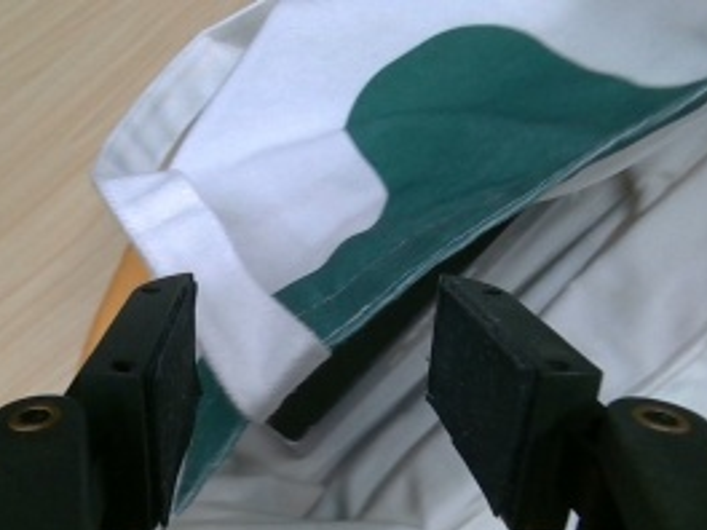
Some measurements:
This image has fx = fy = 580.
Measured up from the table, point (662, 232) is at 3.2 cm.
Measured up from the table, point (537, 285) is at 2.1 cm.
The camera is 26.2 cm above the table.
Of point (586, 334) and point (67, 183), point (586, 334) is higher.
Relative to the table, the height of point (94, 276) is 0.0 cm.
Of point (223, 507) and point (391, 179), point (391, 179) is higher.
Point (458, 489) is 3.6 cm above the table.
